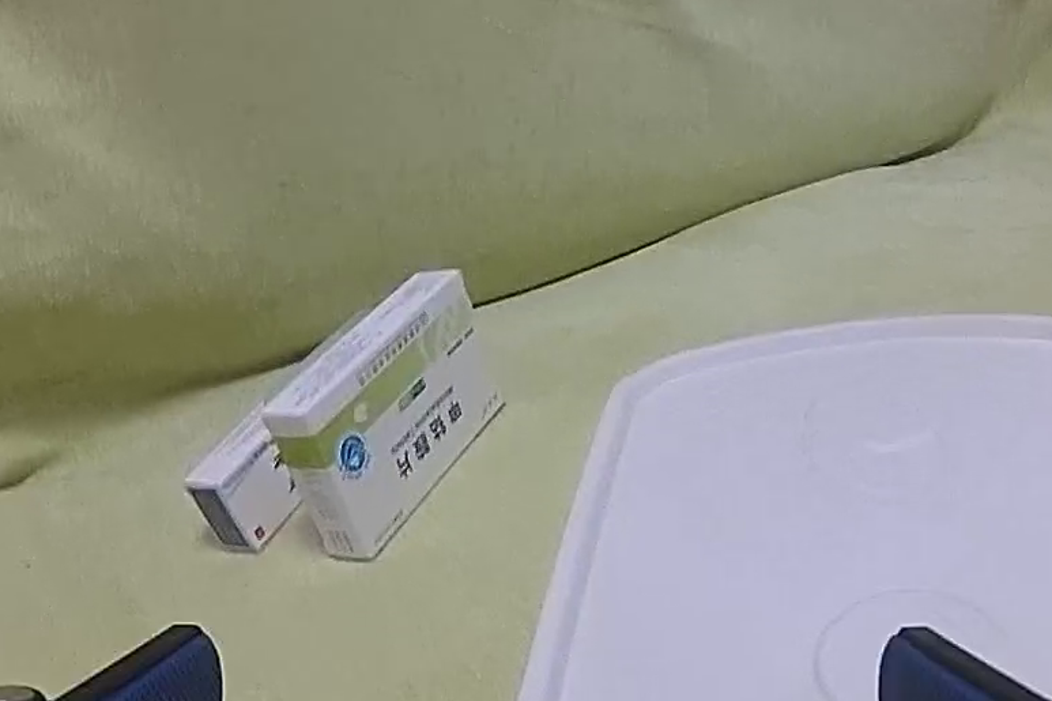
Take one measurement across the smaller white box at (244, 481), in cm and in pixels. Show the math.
Actual size ≈ 4.7 cm
Edge pixels: (213, 449), (285, 523)
Size in pixels = √((285 - 213)² + (523 - 449)²) = 103 px
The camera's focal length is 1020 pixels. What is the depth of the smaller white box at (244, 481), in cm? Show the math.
Distance from the camera = focal length × actual size / size in pixels = 1020 × 4.7 / 103 = 46.5 cm
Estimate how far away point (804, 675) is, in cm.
28.5
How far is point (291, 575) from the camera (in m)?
0.41
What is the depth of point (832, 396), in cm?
41.7
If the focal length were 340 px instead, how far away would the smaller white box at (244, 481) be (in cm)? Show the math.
Distance from the camera = focal length × actual size / size in pixels = 340 × 4.7 / 103 = 15.5 cm
